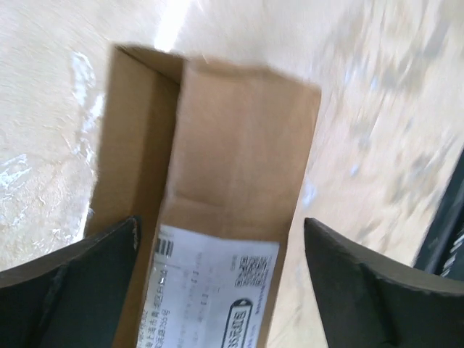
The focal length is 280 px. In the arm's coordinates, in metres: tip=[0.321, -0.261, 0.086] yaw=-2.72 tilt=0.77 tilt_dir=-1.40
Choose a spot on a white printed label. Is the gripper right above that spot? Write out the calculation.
White printed label: pixel (210, 282)
Where the gripper would land: (221, 222)
Gap right in the picture: about -0.007 m
Gap up in the picture: about -0.026 m
Picture right, in the arm's axes = (cos(yaw), sin(yaw)) = (cos(-2.72), sin(-2.72)) = (-0.912, -0.409)
Picture up, in the arm's axes = (-sin(yaw), cos(yaw)) = (0.409, -0.912)
Move = gap right * picture right + gap up * picture up = -0.007 * (-0.912, -0.409) + (-0.026) * (0.409, -0.912) = (-0.004, 0.027) m
New position = tip + move = (0.321, -0.261) + (-0.004, 0.027) = (0.317, -0.234) m
Distance to move = sqrt((-0.004)^2 + 0.027^2) = 0.027 m
Lined up (within 0.02 m)? 0.027 >= 0.02, so no
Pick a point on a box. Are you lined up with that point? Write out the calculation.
Box: pixel (225, 174)
Where the gripper would land: (221, 222)
Gap right in the picture: about -0.001 m
Gap up in the picture: about 0.027 m
Picture right, in the arm's axes = (cos(yaw), sin(yaw)) = (cos(-2.72), sin(-2.72)) = (-0.912, -0.409)
Picture up, in the arm's axes = (-sin(yaw), cos(yaw)) = (0.409, -0.912)
Move = gap right * picture right + gap up * picture up = -0.001 * (-0.912, -0.409) + 0.027 * (0.409, -0.912) = (0.012, -0.024) m
New position = tip + move = (0.321, -0.261) + (0.012, -0.024) = (0.333, -0.285) m
Distance to move = sqrt(0.012^2 + (-0.024)^2) = 0.027 m
Lined up (within 0.02 m)? 0.027 >= 0.02, so no
